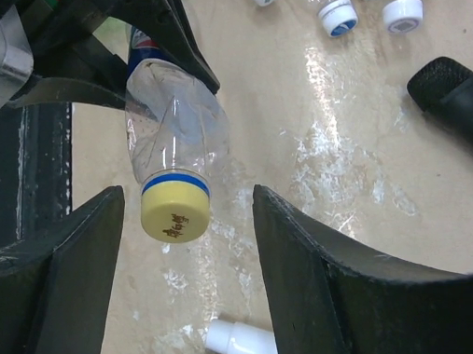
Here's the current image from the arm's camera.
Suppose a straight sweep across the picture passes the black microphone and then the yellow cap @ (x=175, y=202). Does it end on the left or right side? left
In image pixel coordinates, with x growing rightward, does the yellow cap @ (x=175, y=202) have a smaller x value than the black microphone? yes
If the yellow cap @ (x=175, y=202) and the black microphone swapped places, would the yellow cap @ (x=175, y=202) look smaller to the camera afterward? yes
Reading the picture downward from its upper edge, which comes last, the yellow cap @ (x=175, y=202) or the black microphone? the yellow cap
